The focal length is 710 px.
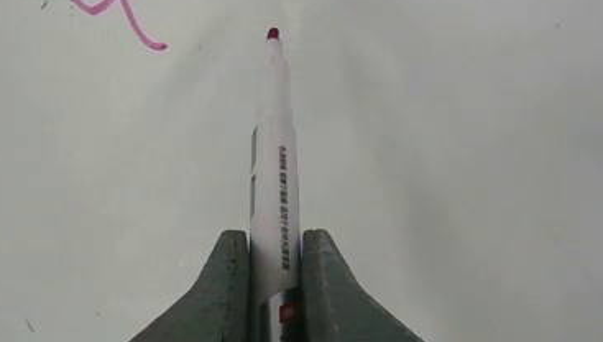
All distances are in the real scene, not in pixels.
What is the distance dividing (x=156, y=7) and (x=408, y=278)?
13.3 cm

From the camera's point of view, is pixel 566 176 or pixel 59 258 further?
pixel 59 258

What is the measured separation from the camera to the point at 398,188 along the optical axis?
0.248 m

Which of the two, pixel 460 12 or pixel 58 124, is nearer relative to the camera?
pixel 460 12

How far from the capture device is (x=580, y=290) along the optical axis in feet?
0.817

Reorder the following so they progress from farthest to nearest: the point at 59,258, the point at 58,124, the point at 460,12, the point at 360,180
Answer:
the point at 59,258, the point at 58,124, the point at 360,180, the point at 460,12

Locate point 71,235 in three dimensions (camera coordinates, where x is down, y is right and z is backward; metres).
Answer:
(0.028, -0.098, -0.300)

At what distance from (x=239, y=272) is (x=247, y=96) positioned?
0.448 feet

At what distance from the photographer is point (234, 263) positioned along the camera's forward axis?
120mm

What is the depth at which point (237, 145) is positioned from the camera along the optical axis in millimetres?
257

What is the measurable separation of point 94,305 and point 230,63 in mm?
140

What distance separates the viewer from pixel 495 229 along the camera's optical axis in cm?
24.6

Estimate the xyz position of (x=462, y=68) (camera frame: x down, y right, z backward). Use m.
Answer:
(-0.032, 0.050, -0.221)

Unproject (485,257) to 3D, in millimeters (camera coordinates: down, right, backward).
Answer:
(30, 65, -252)

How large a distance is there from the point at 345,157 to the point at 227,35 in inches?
2.28

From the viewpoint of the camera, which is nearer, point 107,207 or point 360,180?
point 360,180

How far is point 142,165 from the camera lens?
0.272 metres

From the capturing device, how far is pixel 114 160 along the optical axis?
27.5cm

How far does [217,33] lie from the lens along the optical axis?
0.780 ft

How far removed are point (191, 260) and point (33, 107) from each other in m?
0.087

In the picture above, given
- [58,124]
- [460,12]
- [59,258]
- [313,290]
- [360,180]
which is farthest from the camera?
[59,258]

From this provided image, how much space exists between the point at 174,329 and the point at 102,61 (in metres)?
0.181

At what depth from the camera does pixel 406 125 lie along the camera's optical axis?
0.236m
